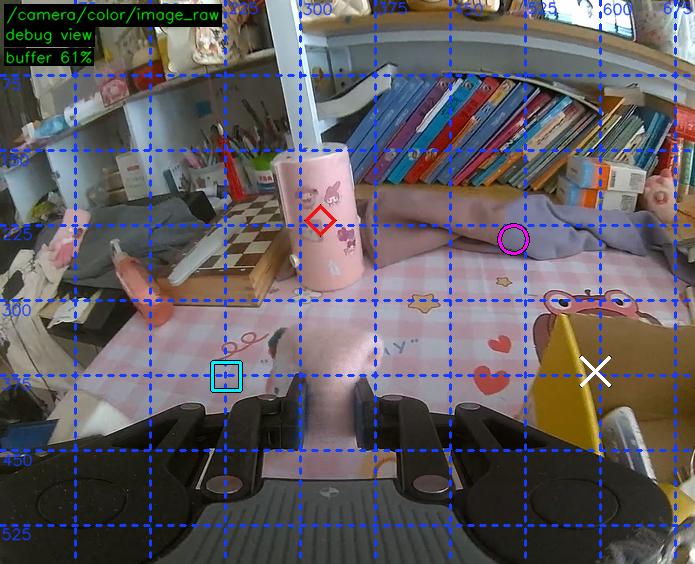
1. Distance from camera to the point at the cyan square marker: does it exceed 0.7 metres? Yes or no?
no
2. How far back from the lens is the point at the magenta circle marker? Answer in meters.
~0.419 metres
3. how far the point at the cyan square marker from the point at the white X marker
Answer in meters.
~0.315 metres
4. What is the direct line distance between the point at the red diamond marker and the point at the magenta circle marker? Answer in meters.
~0.248 metres
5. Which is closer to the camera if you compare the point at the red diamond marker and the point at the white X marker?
the point at the white X marker
